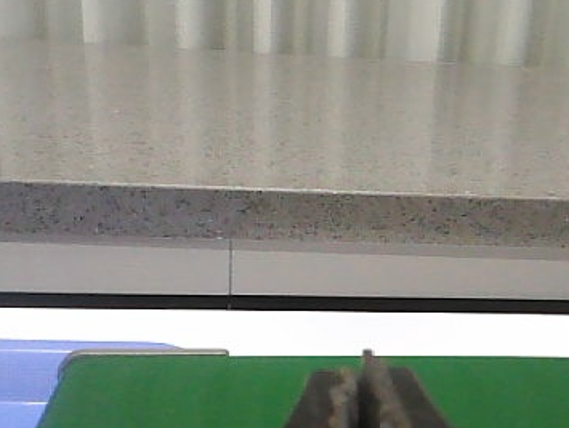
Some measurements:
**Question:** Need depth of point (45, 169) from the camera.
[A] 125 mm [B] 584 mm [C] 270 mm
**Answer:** [B]

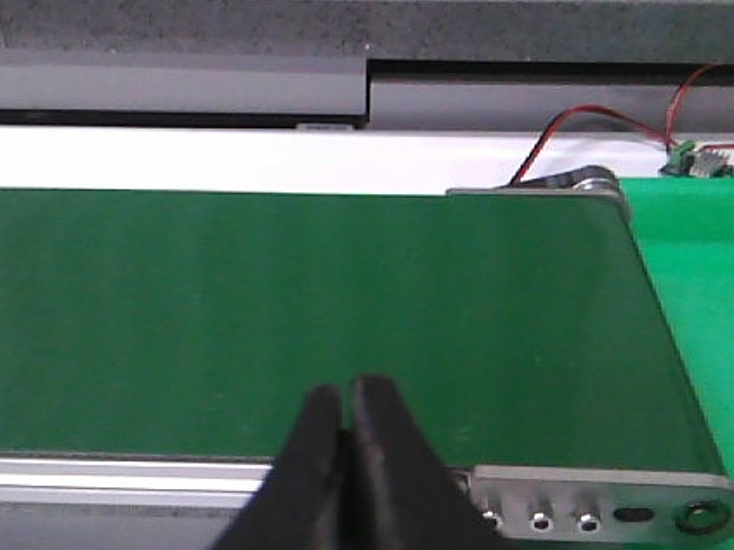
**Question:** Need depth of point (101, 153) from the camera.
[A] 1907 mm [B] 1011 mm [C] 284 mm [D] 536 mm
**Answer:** [D]

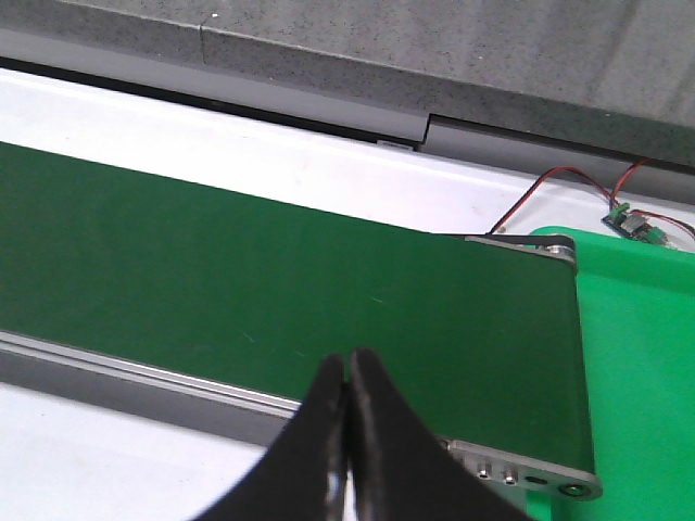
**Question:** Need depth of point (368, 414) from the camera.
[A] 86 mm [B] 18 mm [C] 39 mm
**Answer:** [A]

